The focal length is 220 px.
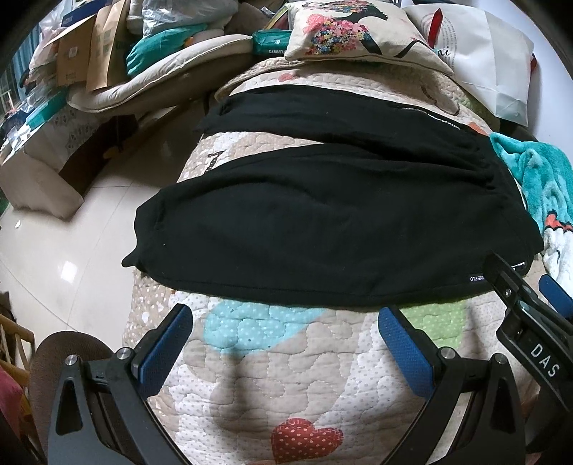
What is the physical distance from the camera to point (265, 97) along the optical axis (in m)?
0.310

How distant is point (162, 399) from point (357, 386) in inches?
5.58

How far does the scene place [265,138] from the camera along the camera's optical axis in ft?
0.813

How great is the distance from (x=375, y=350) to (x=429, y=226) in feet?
0.421

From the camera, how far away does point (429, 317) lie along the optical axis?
5.53 inches

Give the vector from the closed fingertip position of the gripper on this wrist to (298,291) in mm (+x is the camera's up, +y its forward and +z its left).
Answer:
(0, 18, -9)

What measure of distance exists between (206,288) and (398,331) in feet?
0.436

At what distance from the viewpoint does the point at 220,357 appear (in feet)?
0.426

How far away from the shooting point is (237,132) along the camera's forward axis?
26.6 centimetres

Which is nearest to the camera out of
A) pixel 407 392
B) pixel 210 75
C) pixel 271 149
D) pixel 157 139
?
pixel 407 392

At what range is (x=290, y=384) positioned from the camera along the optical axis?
0.119m

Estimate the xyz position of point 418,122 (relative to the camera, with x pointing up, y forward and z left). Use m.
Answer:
(0.192, 0.273, -0.215)

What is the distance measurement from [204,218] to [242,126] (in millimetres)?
160

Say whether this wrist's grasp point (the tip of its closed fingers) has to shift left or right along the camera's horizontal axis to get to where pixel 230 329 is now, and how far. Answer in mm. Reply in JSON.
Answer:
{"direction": "left", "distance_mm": 39}

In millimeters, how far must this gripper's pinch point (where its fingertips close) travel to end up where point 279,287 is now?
20

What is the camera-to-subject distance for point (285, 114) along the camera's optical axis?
0.270 metres

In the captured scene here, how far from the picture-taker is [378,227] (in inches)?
7.00

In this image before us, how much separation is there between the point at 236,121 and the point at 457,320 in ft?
1.158

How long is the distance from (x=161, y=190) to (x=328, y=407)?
0.247 meters

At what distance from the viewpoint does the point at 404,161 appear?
22.2cm

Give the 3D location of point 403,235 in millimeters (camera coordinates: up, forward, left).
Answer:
(4, 174, -102)

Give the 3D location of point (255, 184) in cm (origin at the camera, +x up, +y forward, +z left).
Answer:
(5.2, 19.8, 2.9)

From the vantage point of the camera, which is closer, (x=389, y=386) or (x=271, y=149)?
(x=389, y=386)

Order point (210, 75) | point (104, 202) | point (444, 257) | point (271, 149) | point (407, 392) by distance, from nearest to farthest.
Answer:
1. point (407, 392)
2. point (444, 257)
3. point (271, 149)
4. point (210, 75)
5. point (104, 202)

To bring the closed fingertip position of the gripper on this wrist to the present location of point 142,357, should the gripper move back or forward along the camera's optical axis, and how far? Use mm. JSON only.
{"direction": "back", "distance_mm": 70}

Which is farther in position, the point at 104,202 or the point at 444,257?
the point at 104,202
